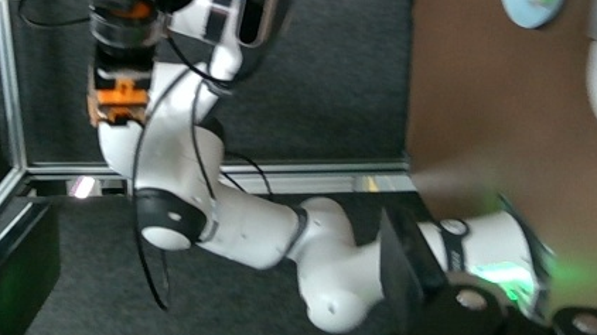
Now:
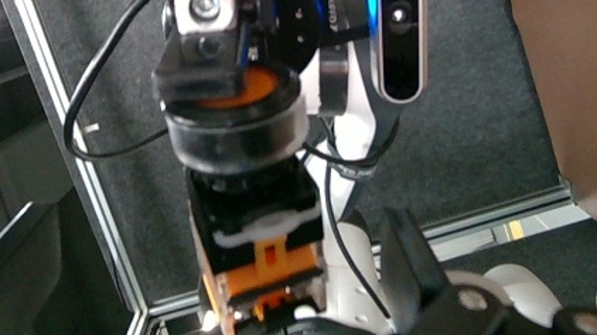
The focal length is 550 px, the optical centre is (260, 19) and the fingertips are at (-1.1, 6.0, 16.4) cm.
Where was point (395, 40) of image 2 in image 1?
[252, 6]
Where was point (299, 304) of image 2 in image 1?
[132, 120]
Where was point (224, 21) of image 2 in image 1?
out of view
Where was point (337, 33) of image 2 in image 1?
out of view
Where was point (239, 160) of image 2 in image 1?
[121, 42]
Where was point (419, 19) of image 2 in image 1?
out of view
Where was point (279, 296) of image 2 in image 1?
[123, 112]
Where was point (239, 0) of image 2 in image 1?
out of view
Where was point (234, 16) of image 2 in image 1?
out of view
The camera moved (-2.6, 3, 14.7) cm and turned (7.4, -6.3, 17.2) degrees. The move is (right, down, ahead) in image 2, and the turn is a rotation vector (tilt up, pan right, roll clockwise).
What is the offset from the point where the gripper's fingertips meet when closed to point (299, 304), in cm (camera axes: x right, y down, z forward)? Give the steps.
Match in image 1: (132, 120)
Lens distortion: small
Corrected for the turn = (132, 120) rotated by (-7.4, 6.3, -17.2) degrees = (237, 218)
Shift in y = 218 − 304 = -86 px
Pixels from centre = 218 − 19 = 199 px
Depth = (focal length × move down − pixels from centre × move ahead) / shift = (550 × 3 − 199 × 14.7) / (-86) = (1650 − 2925.3) / (-86) = -1275.3 / (-86) = 14.8 cm
Right of the camera = (x − centre x) × depth / focal length = (299 − 260) × 14.8 / 550 = 1.0 cm
Down from the camera = (y − centre y) × depth / focal length = (304 − 19) × 14.8 / 550 = 7.7 cm
Offset = (right, down, depth) − fingertips = (1.0, 7.7, 14.8) − (-1.1, 6.0, 16.4) = (2.1, 1.7, -1.6) cm
Between the fingers? maybe
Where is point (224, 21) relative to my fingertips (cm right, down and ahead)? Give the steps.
Match in image 1: out of view, so can't triangulate
Depth by eye ≈ 14.8 cm
Right of the camera = (x − centre x) × depth / focal length = (224 − 260) × 14.8 / 550 = -1.0 cm
Down from the camera = (y − centre y) × depth / focal length = (21 − 19) × 14.8 / 550 = 0.1 cm
Offset = (right, down, depth) − fingertips = (-1.0, 0.1, 14.8) − (-1.1, 6.0, 16.4) = (0.1, -5.9, -1.6) cm
Between the fingers? no
